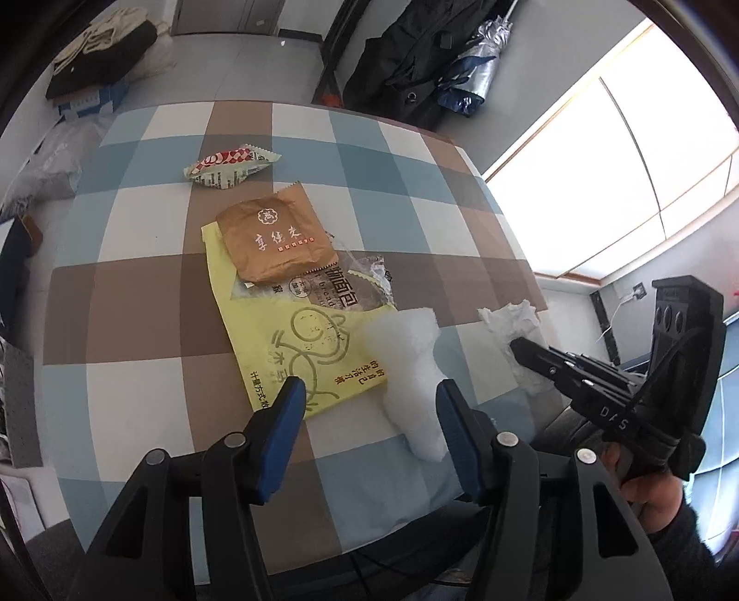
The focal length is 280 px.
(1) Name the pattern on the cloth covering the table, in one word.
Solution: Checked
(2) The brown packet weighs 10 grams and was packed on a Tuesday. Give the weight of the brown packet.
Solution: 10 grams
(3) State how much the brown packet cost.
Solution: Can't tell from the photo.
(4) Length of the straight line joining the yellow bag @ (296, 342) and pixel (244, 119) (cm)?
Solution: Approx. 22.2 centimetres
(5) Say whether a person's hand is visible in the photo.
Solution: Yes, at the right edge.
